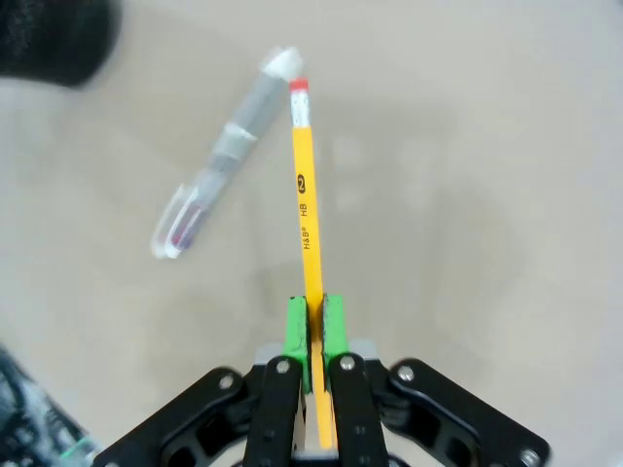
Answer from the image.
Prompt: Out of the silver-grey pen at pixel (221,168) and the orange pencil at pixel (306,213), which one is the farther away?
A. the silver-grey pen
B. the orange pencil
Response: A.

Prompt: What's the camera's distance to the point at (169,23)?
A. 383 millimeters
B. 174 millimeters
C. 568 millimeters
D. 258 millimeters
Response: B.

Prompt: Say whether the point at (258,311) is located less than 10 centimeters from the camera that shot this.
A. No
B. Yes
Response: A.

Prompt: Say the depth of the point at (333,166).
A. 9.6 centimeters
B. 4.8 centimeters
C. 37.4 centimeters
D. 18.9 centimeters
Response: D.

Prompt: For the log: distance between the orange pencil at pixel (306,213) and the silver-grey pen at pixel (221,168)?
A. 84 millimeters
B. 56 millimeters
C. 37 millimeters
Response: A.

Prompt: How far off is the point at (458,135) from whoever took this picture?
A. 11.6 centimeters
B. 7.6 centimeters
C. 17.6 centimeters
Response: C.

